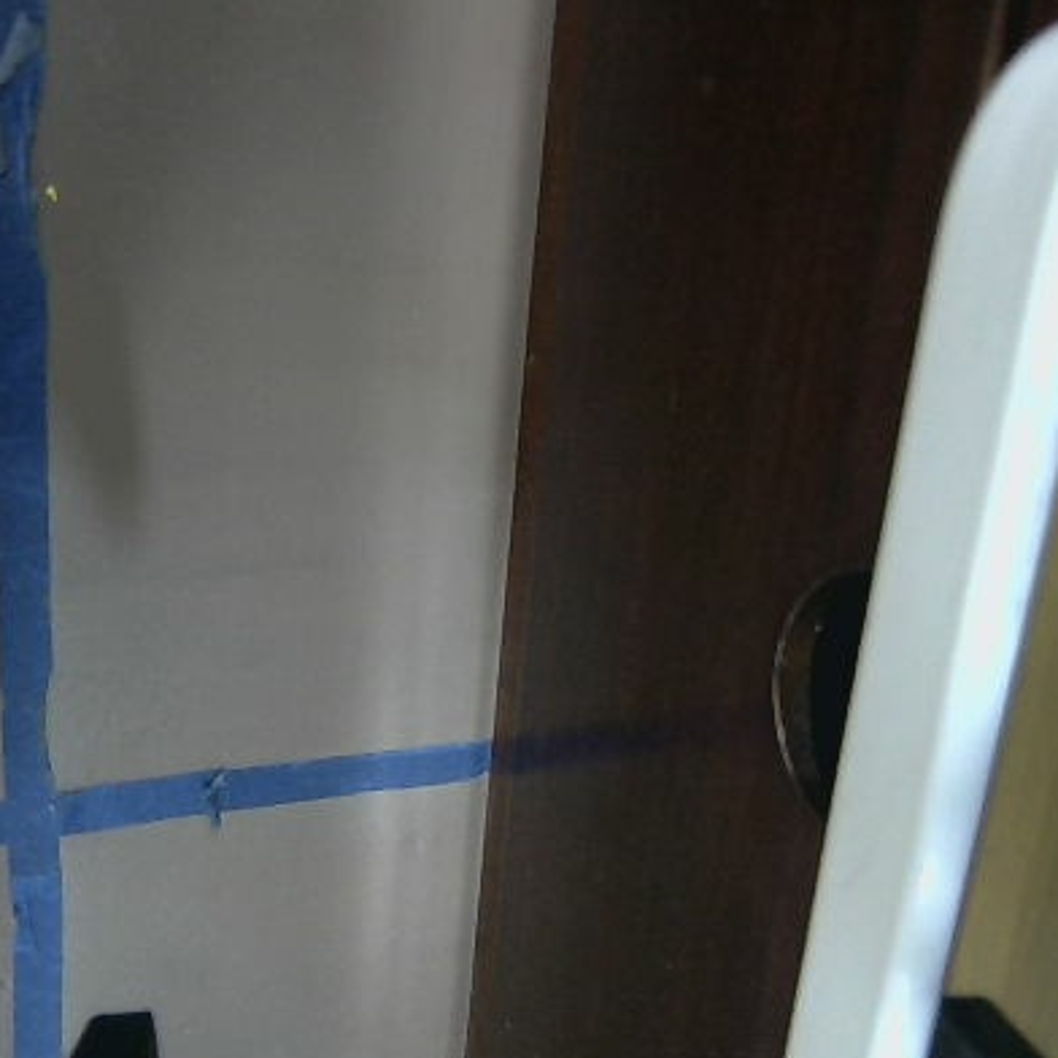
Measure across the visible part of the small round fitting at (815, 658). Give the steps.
Actual size: about 3.1 cm
Endpoints: (793, 778), (830, 579)
Apparent size = sqrt((830 - 793)^2 + (778 - 579)^2) = 202 px
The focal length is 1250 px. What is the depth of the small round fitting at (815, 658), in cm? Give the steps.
Distance = focal length * actual size / apparent size = 1250 * 3.1 / 202 = 19.2 cm
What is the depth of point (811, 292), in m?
0.177
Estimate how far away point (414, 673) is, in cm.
27.9
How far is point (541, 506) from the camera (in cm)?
26.1
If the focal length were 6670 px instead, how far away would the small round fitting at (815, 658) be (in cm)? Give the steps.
Distance = focal length * actual size / apparent size = 6670 * 3.1 / 202 = 102.4 cm
